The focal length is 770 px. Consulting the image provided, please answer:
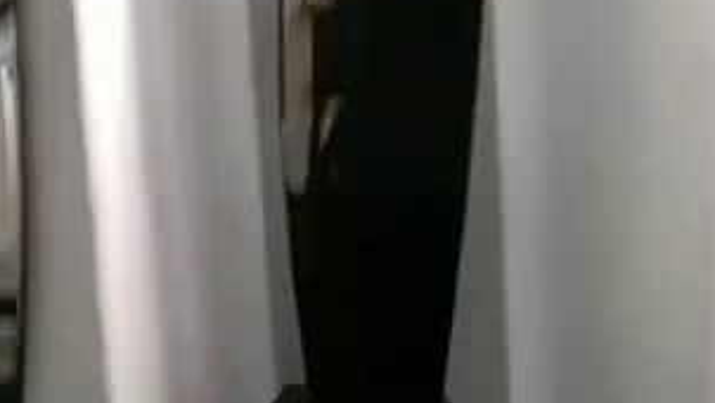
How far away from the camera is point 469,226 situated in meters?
0.111

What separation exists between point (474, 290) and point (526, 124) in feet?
0.079

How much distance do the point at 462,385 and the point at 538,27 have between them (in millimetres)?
51

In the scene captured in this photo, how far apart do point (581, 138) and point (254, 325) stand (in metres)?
0.052

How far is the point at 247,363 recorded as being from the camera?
0.107 metres

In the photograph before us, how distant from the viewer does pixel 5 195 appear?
103 millimetres

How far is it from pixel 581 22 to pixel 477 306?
0.134 ft

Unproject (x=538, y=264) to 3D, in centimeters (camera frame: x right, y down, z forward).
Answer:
(2.5, 0.9, 11.1)

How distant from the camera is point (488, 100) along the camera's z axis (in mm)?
111

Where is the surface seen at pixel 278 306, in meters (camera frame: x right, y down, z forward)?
(-0.012, 0.015, 0.109)

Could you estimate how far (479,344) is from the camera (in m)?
0.111

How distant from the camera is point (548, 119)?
111 millimetres

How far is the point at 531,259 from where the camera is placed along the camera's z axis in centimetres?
11.1

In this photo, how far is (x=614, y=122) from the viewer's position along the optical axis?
10.9 centimetres

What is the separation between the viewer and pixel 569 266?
0.111m

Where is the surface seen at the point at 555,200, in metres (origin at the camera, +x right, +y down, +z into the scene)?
(0.027, 0.000, 0.111)
